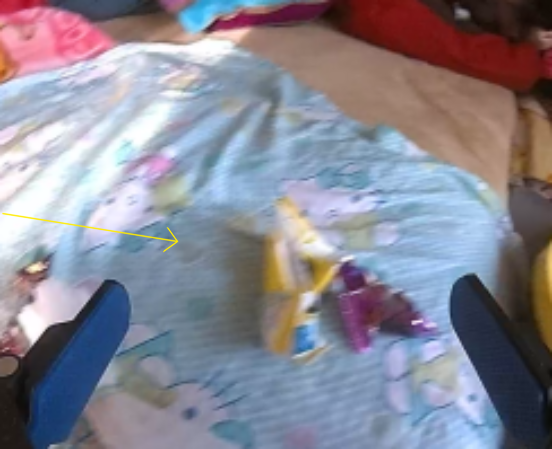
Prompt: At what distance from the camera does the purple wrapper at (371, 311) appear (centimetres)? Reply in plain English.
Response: Estimated at 23.8 centimetres.

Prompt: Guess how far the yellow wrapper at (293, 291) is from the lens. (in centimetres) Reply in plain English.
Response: Its depth is about 21.8 centimetres.

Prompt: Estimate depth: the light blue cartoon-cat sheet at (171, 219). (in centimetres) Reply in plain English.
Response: The depth is 30.0 centimetres.

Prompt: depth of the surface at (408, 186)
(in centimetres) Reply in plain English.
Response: It's 35.9 centimetres away.

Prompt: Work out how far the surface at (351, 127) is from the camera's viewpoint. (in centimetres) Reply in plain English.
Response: It's 45.6 centimetres away.

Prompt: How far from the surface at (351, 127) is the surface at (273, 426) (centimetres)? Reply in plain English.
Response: The distance is about 36.0 centimetres.

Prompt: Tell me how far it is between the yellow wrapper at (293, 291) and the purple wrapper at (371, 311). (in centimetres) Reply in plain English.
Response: roughly 5.6 centimetres

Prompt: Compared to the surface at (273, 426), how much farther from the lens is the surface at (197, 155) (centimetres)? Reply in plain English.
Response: It's 15.9 centimetres deeper.

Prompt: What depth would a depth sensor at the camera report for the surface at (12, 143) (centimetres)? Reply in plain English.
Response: It's 31.5 centimetres away.

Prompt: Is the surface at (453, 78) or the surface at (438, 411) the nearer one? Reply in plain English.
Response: The surface at (438, 411) is nearer.

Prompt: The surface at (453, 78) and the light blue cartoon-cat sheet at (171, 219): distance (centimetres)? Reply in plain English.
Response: Around 68.5 centimetres.

